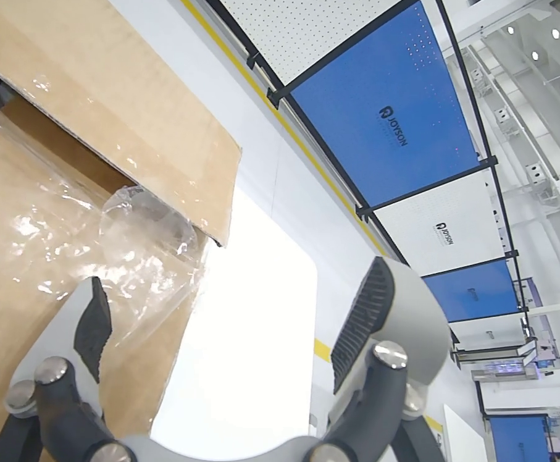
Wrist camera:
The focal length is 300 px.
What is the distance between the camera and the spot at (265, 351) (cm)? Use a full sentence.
The spot at (265, 351) has a depth from the camera of 44.8 centimetres.

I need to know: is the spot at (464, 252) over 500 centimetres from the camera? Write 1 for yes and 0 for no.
0

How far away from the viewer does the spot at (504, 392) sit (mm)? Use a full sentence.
Looking through the camera, the spot at (504, 392) is about 5020 millimetres away.

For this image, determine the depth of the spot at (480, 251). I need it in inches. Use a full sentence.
The camera sees the spot at (480, 251) at a depth of 140.6 inches.

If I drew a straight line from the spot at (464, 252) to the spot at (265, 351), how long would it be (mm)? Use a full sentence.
As the crow flies, the spot at (464, 252) to the spot at (265, 351) is 3776 millimetres.

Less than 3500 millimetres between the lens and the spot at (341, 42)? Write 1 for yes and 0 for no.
1

